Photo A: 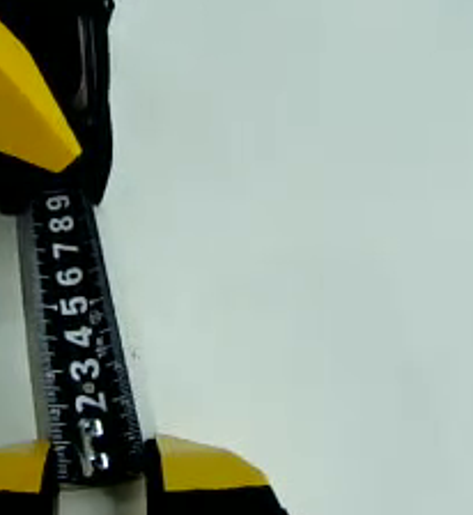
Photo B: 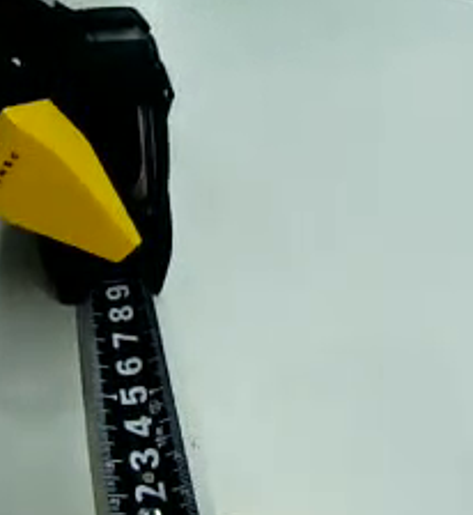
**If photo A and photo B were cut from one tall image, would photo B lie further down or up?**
Up

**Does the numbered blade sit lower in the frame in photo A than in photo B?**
No

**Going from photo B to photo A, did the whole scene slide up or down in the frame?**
Up

